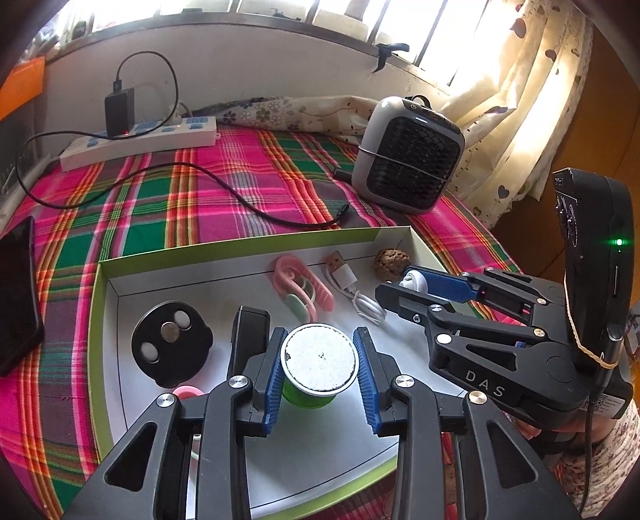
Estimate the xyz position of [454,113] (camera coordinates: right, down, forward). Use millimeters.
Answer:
(293, -346, 395)

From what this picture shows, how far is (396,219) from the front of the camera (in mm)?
281

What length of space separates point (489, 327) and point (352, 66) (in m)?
0.510

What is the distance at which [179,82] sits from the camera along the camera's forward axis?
0.895 feet

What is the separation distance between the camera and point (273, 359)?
0.093 metres

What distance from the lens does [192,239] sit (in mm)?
174

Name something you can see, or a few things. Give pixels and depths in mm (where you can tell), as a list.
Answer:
- white foil lid [318, 356]: 99 mm
- white USB cable [352, 286]
- black round holder [172, 344]: 103 mm
- black block [248, 332]: 114 mm

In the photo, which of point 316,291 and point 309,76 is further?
point 309,76

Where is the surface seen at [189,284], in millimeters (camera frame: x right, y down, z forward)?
(-86, 8, 146)

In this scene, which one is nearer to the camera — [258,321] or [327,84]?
[258,321]

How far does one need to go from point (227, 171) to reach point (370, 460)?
11.57 inches

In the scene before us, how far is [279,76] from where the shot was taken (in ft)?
1.110

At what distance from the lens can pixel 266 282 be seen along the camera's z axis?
0.547ft

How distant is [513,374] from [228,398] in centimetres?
10.8

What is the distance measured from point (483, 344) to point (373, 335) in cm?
8.5

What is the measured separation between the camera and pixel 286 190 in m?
0.255

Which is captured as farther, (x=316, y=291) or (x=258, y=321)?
(x=316, y=291)

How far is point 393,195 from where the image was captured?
0.269 meters
